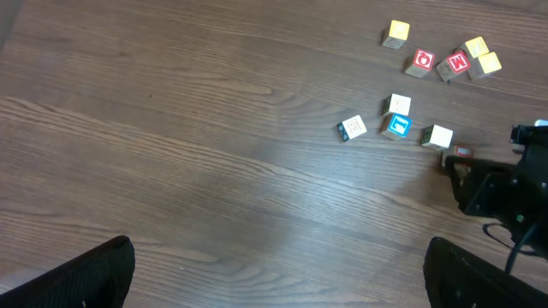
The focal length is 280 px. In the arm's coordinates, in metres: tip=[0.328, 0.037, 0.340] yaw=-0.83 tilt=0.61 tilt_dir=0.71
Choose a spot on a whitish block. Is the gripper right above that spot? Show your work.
Whitish block: at (396, 102)
Spot straight below the gripper: (268, 209)
Gap right in the image ≈ 0.198 m
Gap up in the image ≈ 0.168 m
Image right, in the arm's axes = (cos(yaw), sin(yaw)) = (cos(-0.83), sin(-0.83)) = (0.675, -0.738)
Image up, in the arm's axes = (-sin(yaw), cos(yaw)) = (0.738, 0.675)
Move = gap right × image right + gap up × image up = 0.198 × (0.675, -0.738) + 0.168 × (0.738, 0.675) = (0.258, -0.033) m
New position = tip + move = (0.328, 0.037) + (0.258, -0.033) = (0.586, 0.004) m
Length of the move = √(0.258² + (-0.033)²) = 0.260 m
Lined up (within 0.02 m)? 0.260 ≥ 0.02, so no
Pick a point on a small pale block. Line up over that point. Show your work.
Small pale block: at (351, 127)
Spot straight below the gripper: (268, 209)
Gap right in the image ≈ 0.125 m
Gap up in the image ≈ 0.127 m
Image right, in the arm's axes = (cos(yaw), sin(yaw)) = (cos(-0.83), sin(-0.83)) = (0.675, -0.738)
Image up, in the arm's axes = (-sin(yaw), cos(yaw)) = (0.738, 0.675)
Move = gap right × image right + gap up × image up = 0.125 × (0.675, -0.738) + 0.127 × (0.738, 0.675) = (0.178, -0.007) m
New position = tip + move = (0.328, 0.037) + (0.178, -0.007) = (0.506, 0.030) m
Length of the move = √(0.178² + (-0.007)²) = 0.178 m
Lined up already (within 0.02 m)? 0.178 ≥ 0.02, so no
